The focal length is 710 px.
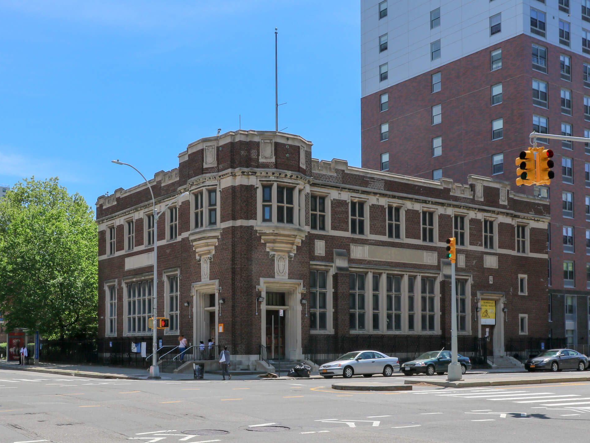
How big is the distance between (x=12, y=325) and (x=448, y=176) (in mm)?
36915

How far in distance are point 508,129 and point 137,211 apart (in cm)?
2998

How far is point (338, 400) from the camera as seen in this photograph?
20.4m

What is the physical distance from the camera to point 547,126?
5752cm

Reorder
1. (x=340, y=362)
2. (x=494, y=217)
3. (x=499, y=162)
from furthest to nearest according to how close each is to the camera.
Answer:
1. (x=499, y=162)
2. (x=494, y=217)
3. (x=340, y=362)

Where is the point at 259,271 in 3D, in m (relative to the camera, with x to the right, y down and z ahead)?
(-1.84, 2.56, 36.91)

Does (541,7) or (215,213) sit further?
(541,7)

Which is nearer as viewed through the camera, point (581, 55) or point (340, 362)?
point (340, 362)

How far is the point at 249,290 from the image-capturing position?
120 ft

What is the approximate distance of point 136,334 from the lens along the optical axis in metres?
46.5

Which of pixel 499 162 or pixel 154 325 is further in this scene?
pixel 499 162

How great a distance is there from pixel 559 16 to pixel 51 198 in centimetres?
5116

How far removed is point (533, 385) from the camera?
89.7ft

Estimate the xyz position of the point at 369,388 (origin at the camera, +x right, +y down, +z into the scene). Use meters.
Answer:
(2.55, 5.70, 24.34)

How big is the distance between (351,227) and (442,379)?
1410 centimetres

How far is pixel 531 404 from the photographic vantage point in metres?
19.3

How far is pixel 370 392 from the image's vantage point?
23.8m

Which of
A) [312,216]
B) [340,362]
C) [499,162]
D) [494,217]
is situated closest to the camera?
[340,362]

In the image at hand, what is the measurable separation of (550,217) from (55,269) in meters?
37.7

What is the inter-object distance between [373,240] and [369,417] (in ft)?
86.3

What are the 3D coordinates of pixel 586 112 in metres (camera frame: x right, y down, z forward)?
(24.85, -9.31, 60.73)

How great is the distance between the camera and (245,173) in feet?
121

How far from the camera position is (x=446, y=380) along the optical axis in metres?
28.5
